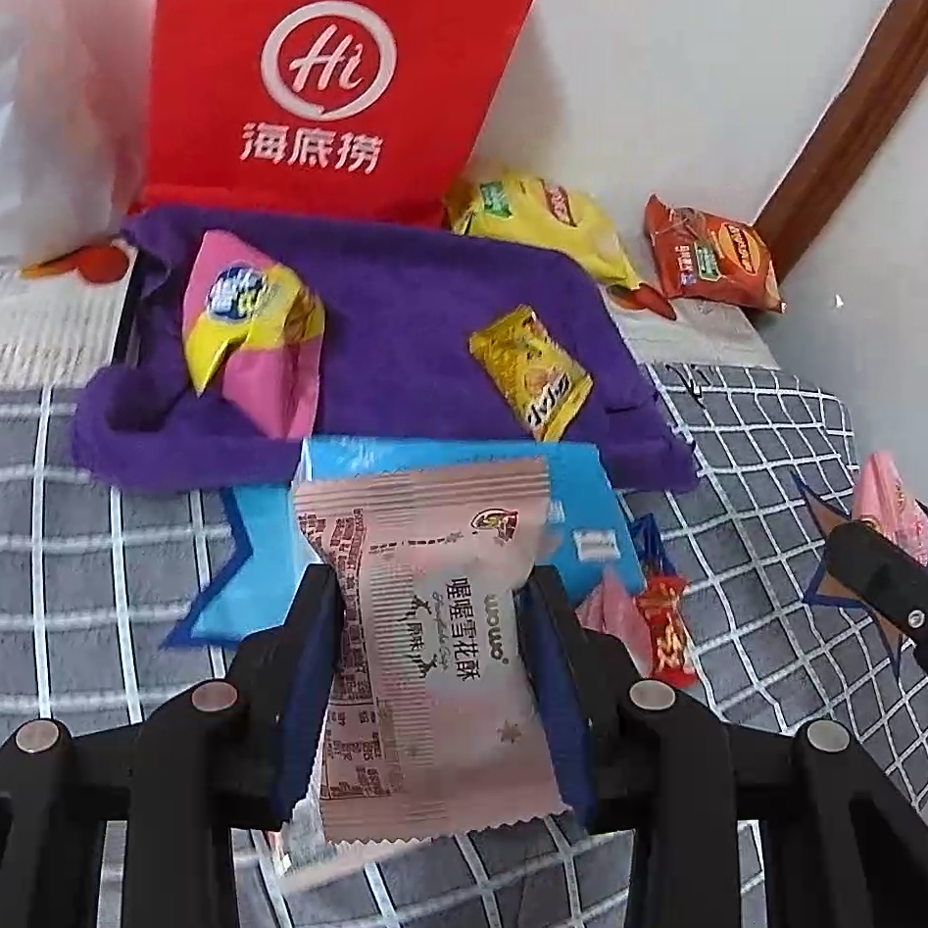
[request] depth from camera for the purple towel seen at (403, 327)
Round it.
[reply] 0.41 m
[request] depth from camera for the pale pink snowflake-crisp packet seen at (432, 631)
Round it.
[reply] 0.11 m
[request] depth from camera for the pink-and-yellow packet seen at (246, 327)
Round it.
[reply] 0.29 m
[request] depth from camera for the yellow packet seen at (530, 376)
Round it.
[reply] 0.36 m
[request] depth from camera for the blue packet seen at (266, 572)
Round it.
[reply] 0.28 m
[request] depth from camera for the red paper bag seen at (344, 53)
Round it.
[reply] 0.32 m
